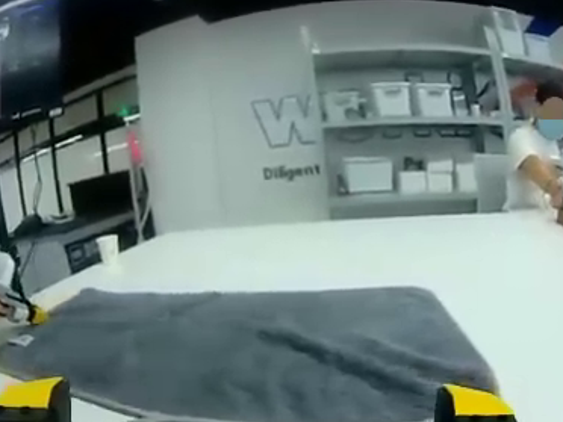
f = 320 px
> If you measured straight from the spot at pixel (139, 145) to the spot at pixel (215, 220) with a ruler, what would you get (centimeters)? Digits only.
102.8
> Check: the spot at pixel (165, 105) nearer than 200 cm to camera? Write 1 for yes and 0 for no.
0
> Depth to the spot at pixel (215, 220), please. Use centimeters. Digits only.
301.0
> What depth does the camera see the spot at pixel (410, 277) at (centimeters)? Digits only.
59.1
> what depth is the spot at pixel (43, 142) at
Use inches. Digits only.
145.2
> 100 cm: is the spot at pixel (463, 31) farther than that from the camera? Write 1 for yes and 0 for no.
1
